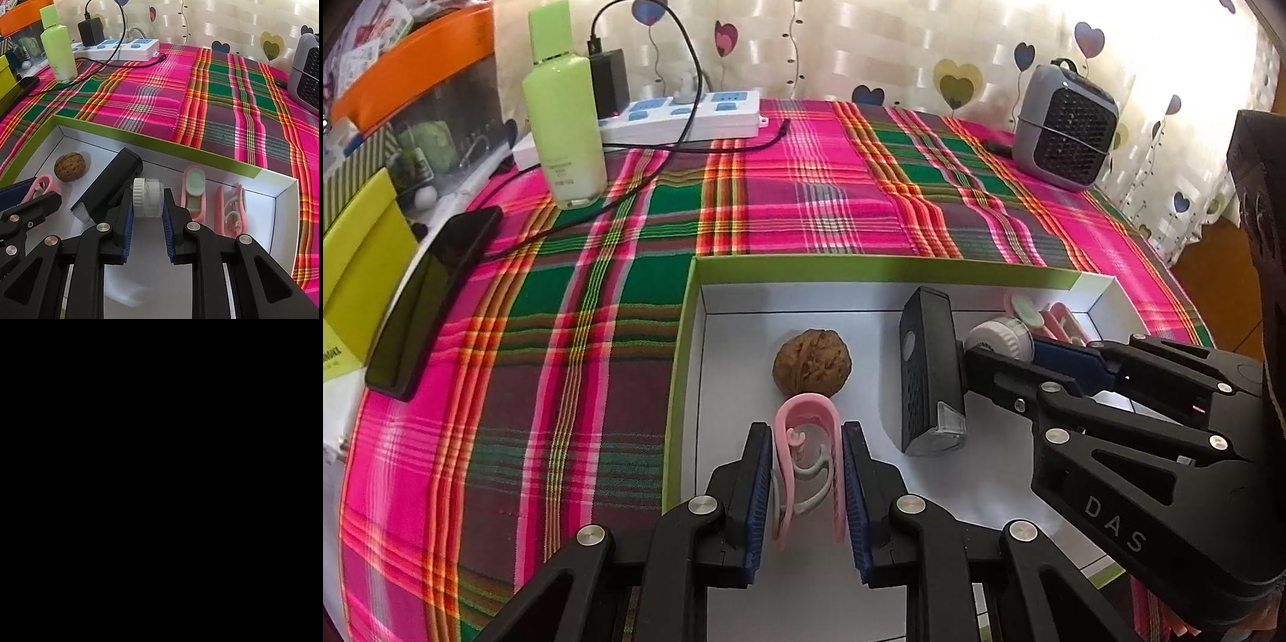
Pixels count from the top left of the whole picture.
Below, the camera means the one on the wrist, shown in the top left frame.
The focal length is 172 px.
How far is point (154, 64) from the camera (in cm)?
28.5
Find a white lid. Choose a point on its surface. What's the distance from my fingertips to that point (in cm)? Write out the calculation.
Where the fingertips would meet: pixel (146, 198), depth ≈ 12.9 cm
White lid: pixel (148, 197), depth ≈ 11.0 cm
Forward = object depth − fingertip depth = 11.0 − 12.9 = -1.9 cm
Right of the fingertips ≈ 0.1 cm
Down from the fingertips ≈ -0.6 cm
Straight-line distance = √(forward² + right² + down²) = √((-1.9)² + 0.1² + (-0.6)²) = 2.0 cm
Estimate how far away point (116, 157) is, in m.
0.132
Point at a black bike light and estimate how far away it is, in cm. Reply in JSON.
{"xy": [113, 183], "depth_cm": 12.0}
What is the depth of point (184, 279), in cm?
9.6
